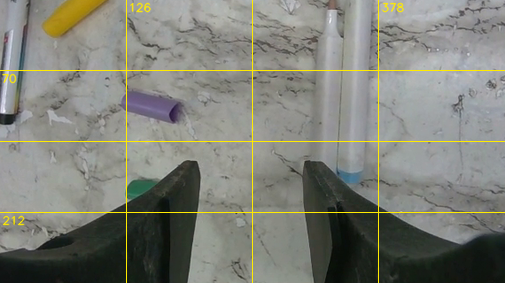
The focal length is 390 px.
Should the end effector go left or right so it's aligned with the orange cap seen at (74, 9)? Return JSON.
{"result": "left"}
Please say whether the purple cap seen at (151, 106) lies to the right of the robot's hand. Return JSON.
{"result": false}
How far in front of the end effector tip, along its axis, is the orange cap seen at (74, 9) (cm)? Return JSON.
{"result_cm": 10.5}
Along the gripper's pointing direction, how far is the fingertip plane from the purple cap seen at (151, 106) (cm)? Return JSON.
{"result_cm": 6.1}
